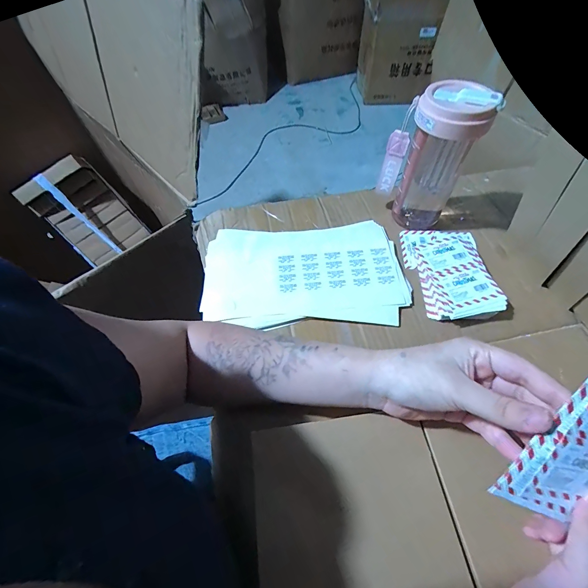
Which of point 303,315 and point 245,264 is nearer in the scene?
point 303,315

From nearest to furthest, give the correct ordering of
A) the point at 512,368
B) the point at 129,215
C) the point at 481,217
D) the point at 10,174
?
the point at 512,368 → the point at 481,217 → the point at 10,174 → the point at 129,215

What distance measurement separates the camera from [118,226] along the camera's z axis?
3.552ft

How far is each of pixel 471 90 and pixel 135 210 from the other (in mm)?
1119

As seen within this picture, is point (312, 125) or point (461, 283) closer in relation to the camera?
point (461, 283)

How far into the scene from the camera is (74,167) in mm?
919

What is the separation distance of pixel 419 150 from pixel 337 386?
12.88 inches

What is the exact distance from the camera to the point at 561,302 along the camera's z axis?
1.312 ft

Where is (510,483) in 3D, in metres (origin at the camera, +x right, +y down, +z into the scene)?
(0.147, 0.129, 0.205)

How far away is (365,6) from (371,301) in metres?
2.505

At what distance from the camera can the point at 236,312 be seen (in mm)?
398

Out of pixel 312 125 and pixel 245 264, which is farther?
pixel 312 125

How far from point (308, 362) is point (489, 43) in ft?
3.315

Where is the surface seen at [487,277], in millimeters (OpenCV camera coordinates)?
(249, -22, 389)

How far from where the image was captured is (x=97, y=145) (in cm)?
85.7

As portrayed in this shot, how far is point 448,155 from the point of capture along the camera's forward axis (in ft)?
1.279

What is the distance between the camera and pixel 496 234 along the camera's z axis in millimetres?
449

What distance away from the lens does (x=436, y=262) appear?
403mm

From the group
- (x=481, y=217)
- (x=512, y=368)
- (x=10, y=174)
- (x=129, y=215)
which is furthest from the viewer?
(x=129, y=215)

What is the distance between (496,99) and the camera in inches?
12.66

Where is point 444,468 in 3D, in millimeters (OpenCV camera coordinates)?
(160, 185, 320)

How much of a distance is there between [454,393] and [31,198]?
1183 mm

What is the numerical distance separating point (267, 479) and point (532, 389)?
0.221m
